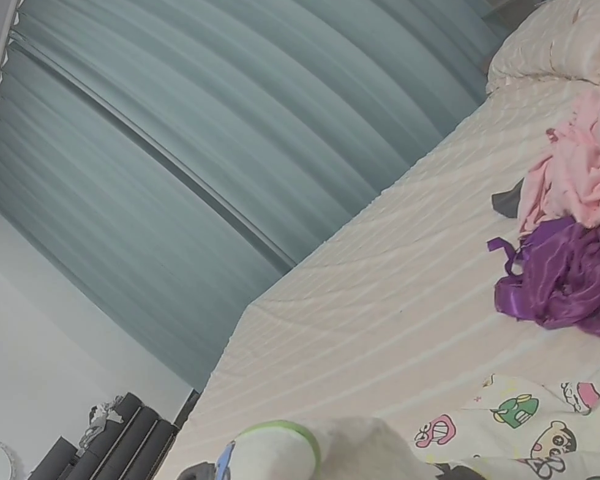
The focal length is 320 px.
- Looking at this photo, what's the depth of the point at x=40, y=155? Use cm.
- Roughly 182.7 cm.
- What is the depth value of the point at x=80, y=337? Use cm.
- The camera is 207.8 cm from the point at x=80, y=337.
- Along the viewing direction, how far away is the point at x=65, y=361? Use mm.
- About 2089 mm from the camera.
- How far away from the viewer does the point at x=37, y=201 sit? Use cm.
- The depth is 200.7 cm.
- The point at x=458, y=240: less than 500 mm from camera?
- Nope
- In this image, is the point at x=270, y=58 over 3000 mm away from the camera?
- Nope
